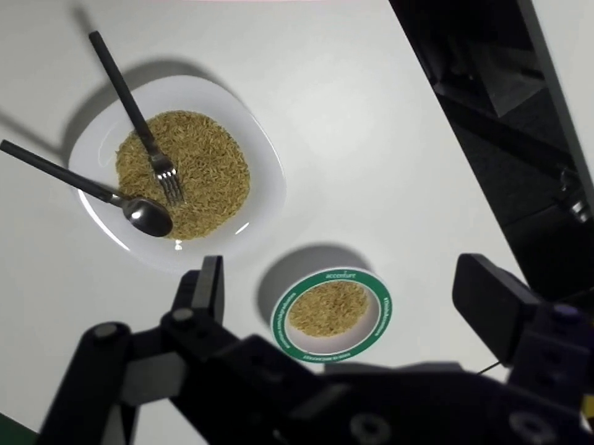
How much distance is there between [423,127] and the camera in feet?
1.673

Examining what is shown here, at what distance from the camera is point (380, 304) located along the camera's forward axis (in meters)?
0.573

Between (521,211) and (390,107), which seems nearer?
(390,107)

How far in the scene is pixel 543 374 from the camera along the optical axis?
89 millimetres

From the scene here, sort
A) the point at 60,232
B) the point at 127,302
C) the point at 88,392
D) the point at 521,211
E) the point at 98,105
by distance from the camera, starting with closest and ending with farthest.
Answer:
the point at 88,392 → the point at 98,105 → the point at 60,232 → the point at 127,302 → the point at 521,211

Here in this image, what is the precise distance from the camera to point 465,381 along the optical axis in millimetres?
89

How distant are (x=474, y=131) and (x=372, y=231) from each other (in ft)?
1.325

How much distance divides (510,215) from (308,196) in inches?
53.76

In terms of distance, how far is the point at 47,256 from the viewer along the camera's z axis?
0.490 meters

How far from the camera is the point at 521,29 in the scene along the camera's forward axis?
609 mm

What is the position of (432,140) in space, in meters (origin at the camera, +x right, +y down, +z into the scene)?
(0.159, -0.098, 0.521)

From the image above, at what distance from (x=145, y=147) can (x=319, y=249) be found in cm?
26.0

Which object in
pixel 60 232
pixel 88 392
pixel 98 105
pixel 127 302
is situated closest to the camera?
pixel 88 392

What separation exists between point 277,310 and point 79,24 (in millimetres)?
385

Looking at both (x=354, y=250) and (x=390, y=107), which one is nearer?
(x=390, y=107)

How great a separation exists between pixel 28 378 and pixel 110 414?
63.1cm

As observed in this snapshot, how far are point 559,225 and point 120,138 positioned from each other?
5.747 feet

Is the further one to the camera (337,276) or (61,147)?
(337,276)

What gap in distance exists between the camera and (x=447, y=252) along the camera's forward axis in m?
0.609

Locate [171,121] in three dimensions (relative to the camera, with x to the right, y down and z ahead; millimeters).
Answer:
(-132, -107, 435)

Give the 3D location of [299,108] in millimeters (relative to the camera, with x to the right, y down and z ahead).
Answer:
(1, -126, 469)

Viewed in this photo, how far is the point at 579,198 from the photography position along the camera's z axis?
2.125ft

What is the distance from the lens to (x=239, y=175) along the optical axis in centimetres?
48.0
